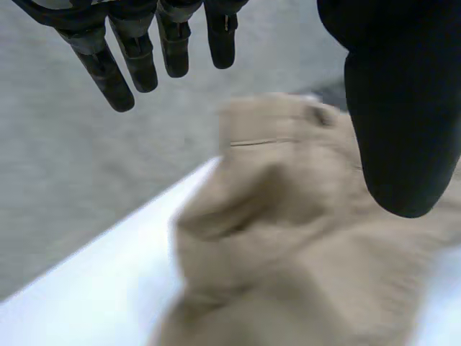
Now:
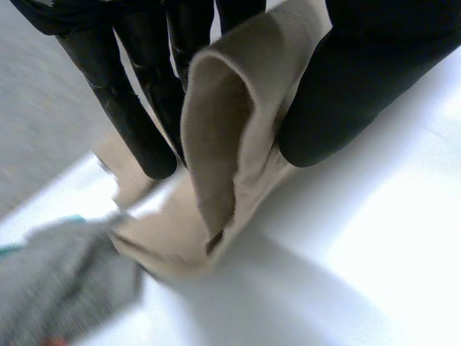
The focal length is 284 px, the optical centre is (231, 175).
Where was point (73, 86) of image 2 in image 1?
[41, 196]
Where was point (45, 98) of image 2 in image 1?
[7, 209]
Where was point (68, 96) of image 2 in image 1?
[35, 205]
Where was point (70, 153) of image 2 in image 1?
[26, 266]
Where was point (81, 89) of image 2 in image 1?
[51, 197]
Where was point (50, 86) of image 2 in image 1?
[16, 197]
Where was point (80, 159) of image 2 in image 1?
[36, 272]
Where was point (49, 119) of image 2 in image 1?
[7, 230]
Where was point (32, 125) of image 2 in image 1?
out of view
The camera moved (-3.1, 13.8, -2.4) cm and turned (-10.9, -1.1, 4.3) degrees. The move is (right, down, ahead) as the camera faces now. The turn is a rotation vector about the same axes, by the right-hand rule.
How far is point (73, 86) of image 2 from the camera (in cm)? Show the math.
Match in image 1: (41, 196)
Lens distortion: small
Corrected for the turn = (41, 196) rotated by (10.9, 1.1, -4.3) degrees = (49, 156)
Parallax in y = 156 − 86 = 70 px
Pixels from centre = 156 − 175 = -19 px
Depth = (focal length × move down − pixels from centre × move ahead) ÷ parallax = (284 × 13.8 − (-19) × (-2.4)) ÷ 70 = (3919.2 − 45.6) ÷ 70 = 3873.6 ÷ 70 = 55.3 cm
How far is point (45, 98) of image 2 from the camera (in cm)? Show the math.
Match in image 1: (7, 209)
Lens distortion: small
Corrected for the turn = (7, 209) rotated by (10.9, 1.1, -4.3) degrees = (19, 171)
Parallax in y = 171 − 98 = 73 px
Pixels from centre = 171 − 175 = -4 px
Depth = (focal length × move down − pixels from centre × move ahead) ÷ parallax = (284 × 13.8 − (-4) × (-2.4)) ÷ 73 = (3919.2 − 9.6) ÷ 73 = 3909.6 ÷ 73 = 53.6 cm
